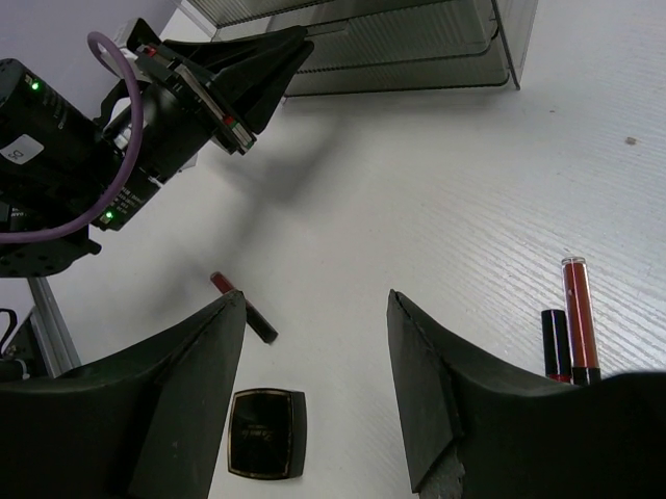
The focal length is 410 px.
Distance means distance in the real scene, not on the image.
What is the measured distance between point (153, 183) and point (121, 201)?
2.6cm

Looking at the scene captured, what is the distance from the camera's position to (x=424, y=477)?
0.305ft

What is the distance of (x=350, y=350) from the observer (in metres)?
0.319

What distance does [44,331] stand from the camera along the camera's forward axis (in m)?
0.573

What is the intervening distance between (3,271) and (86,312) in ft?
0.845

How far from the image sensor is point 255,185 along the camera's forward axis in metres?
0.439

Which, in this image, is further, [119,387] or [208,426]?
[208,426]

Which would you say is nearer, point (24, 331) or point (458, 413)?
point (458, 413)

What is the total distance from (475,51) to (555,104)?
0.072 metres

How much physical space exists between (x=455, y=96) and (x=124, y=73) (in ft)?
0.823

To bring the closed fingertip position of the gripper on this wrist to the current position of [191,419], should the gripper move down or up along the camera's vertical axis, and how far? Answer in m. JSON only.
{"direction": "down", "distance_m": 0.021}

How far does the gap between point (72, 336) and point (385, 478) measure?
1.548 feet

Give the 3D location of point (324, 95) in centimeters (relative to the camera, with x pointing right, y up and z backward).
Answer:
(-1.0, 16.8, -42.5)

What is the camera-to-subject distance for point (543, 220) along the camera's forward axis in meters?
0.273

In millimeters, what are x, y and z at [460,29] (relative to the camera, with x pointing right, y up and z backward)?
(83, 149, -265)

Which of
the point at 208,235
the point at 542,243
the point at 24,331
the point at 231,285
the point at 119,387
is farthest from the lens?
the point at 24,331

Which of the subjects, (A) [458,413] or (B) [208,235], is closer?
(A) [458,413]

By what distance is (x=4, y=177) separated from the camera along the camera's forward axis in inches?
10.17

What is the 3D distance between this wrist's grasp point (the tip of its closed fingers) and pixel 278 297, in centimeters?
23.0

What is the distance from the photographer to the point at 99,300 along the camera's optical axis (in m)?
0.534

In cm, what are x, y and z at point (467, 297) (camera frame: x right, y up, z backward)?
(9.4, -2.9, -28.4)

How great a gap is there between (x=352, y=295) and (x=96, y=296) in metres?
0.391

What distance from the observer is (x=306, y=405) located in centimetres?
32.4

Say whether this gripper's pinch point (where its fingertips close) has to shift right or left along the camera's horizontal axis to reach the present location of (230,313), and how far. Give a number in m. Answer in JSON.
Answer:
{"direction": "left", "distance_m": 0.026}

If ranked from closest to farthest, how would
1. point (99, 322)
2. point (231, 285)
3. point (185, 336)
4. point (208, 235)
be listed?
point (185, 336) → point (231, 285) → point (208, 235) → point (99, 322)

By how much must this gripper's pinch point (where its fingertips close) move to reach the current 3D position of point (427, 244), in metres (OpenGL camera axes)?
(0.078, 0.025, -0.164)

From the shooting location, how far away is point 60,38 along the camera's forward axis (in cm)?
63.1
